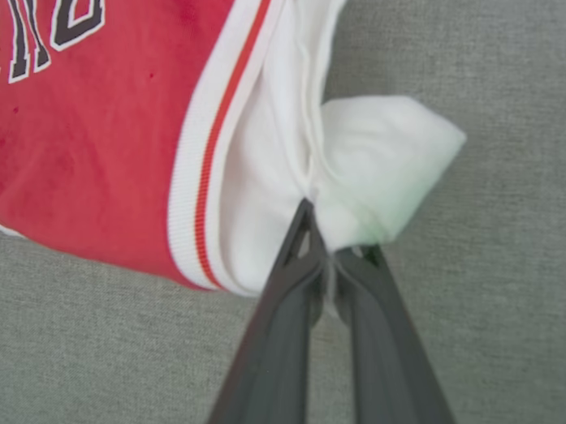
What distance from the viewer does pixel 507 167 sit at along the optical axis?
5.46 inches

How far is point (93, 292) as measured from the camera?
0.606 feet

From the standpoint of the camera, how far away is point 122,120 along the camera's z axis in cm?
16.0

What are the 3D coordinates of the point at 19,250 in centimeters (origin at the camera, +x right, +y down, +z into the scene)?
(-12.1, 1.8, 19.5)

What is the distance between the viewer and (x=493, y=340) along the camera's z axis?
0.142m

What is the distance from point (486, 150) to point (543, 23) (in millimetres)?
54

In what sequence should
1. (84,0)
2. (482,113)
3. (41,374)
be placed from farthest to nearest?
(41,374), (84,0), (482,113)

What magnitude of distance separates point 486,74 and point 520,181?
4.3cm

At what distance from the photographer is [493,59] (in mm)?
140

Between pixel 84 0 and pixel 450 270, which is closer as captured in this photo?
pixel 450 270

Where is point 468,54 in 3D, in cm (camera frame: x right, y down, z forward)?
(7.1, -6.1, 14.3)

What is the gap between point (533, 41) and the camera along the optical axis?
137 mm

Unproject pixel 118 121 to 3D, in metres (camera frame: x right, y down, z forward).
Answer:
(-0.065, -0.036, 0.162)

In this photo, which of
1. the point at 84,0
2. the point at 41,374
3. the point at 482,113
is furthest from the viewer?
the point at 41,374

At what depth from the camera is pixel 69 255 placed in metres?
0.187

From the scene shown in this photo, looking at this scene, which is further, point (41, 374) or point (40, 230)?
point (41, 374)

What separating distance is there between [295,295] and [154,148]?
100 mm

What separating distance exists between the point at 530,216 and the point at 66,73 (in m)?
0.195

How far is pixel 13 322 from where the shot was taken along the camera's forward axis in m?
0.199

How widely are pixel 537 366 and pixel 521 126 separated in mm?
89

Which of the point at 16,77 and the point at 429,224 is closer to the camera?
the point at 429,224

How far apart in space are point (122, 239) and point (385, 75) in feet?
0.388

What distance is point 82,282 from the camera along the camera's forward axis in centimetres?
18.6
